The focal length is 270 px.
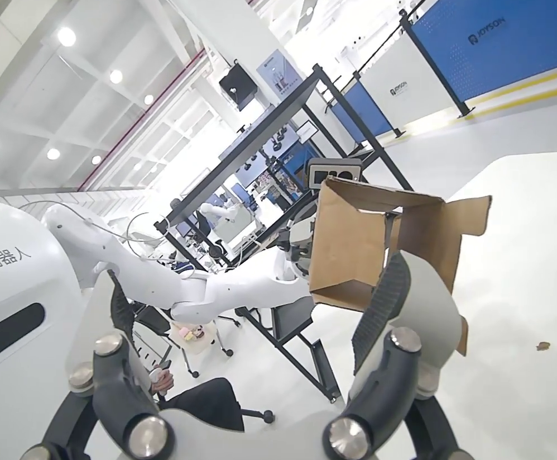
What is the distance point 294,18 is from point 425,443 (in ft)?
20.189

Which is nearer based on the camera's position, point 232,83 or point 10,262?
point 10,262

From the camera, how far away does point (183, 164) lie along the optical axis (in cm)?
543.2

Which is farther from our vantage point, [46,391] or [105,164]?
[105,164]

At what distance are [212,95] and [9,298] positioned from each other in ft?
17.571

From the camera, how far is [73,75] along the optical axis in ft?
11.926

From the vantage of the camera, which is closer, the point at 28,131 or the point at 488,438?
the point at 488,438

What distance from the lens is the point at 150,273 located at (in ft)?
1.579

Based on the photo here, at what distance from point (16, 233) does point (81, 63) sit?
4.783 m

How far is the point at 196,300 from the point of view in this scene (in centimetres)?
53.5

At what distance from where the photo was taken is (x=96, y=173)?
4.874 m

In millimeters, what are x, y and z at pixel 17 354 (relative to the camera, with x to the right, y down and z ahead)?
(-222, 106, 200)

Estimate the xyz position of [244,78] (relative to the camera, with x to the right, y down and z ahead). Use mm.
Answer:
(-445, -1855, 3361)

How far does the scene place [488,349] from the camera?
34.1 cm

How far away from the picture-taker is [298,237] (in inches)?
11.14

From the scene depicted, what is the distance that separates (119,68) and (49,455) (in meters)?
5.375

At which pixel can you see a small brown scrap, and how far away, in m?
(543, 345), 0.299 m

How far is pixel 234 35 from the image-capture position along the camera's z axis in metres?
3.175
